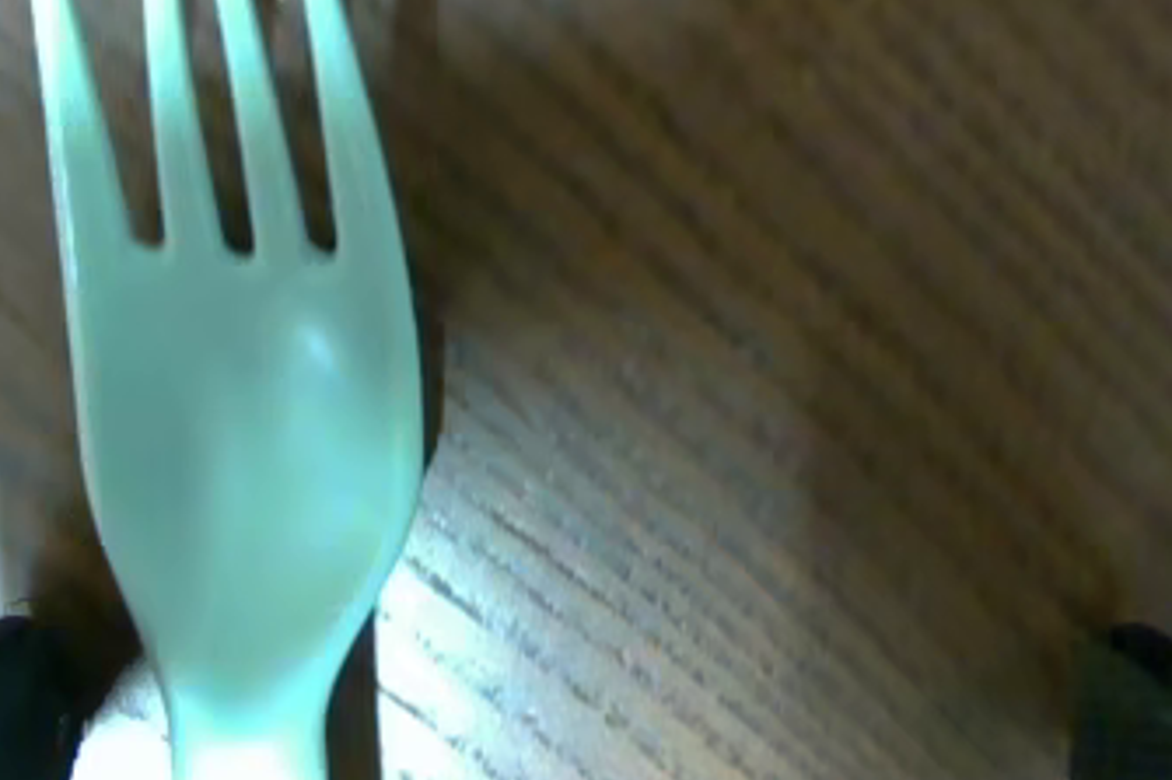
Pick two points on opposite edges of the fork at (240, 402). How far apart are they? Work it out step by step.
True size ≈ 2.5 cm
Edge pixels: (82, 421), (419, 382)
Size in pixels = √((419 - 82)² + (421 - 382)²) = 339 px
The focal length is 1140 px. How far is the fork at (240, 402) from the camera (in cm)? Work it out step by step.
Distance = focal length · true size / size in pixels = 1140 · 2.5 / 339 = 8.4 cm
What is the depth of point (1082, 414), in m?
0.09
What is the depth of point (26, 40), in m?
0.08
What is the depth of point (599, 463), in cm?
8.8
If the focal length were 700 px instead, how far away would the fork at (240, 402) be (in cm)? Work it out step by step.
Distance = focal length · true size / size in pixels = 700 · 2.5 / 339 = 5.2 cm
